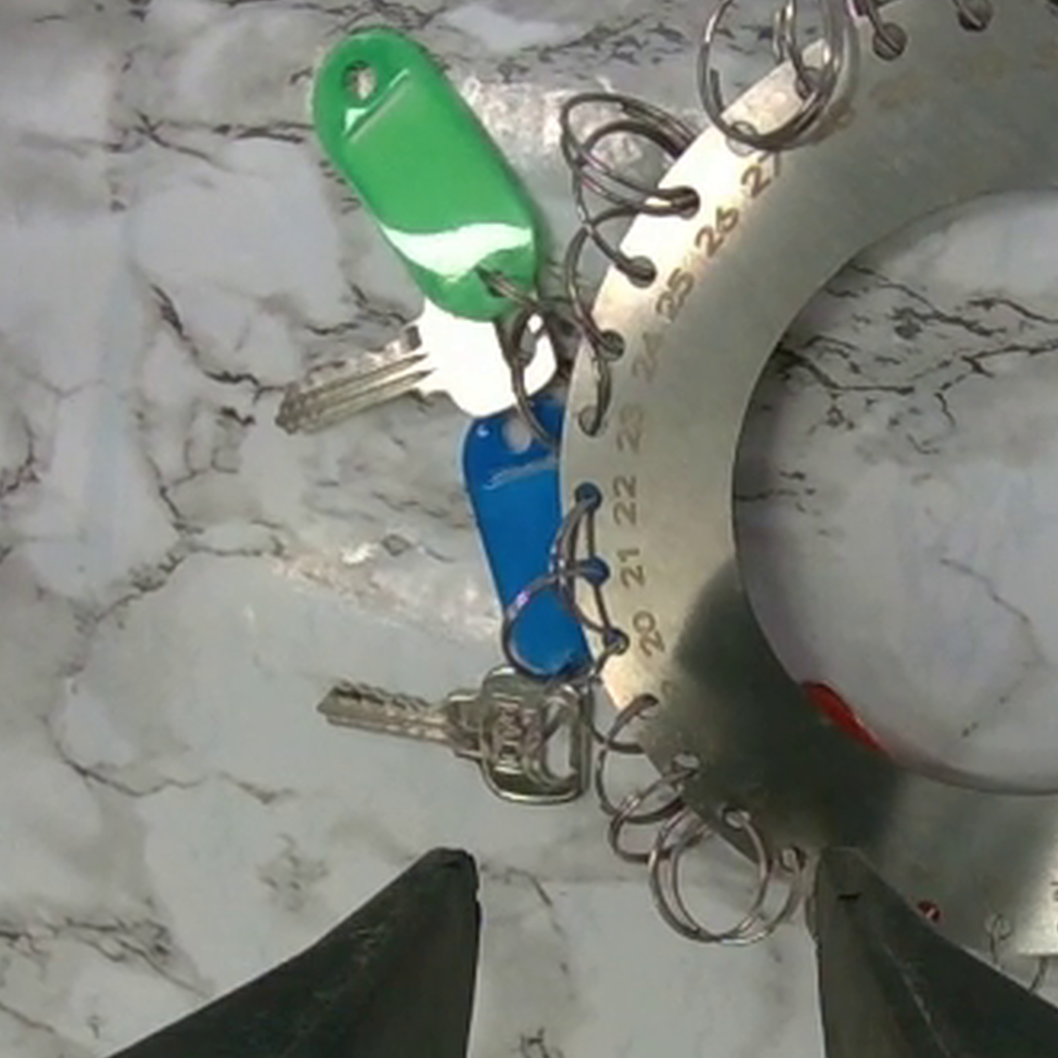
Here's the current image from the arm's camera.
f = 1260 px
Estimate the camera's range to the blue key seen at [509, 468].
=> Around 208mm
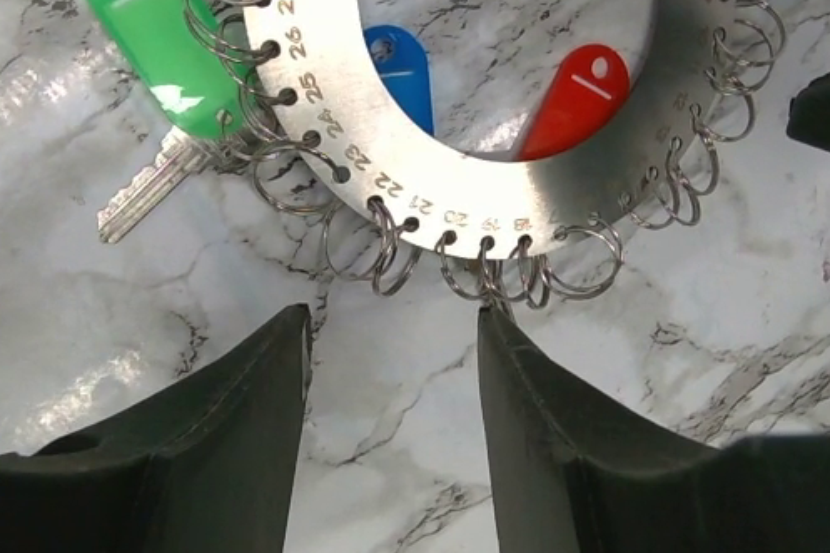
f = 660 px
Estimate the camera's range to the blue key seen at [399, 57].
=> Around 165mm
